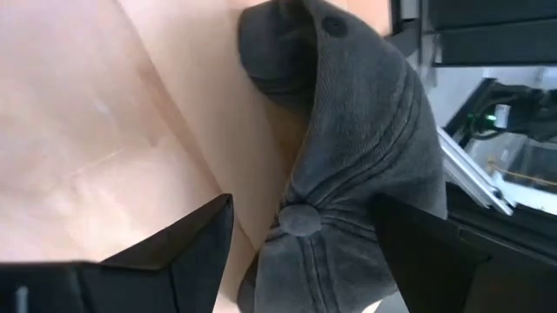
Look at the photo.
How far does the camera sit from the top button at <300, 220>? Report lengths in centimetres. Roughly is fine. 10 centimetres
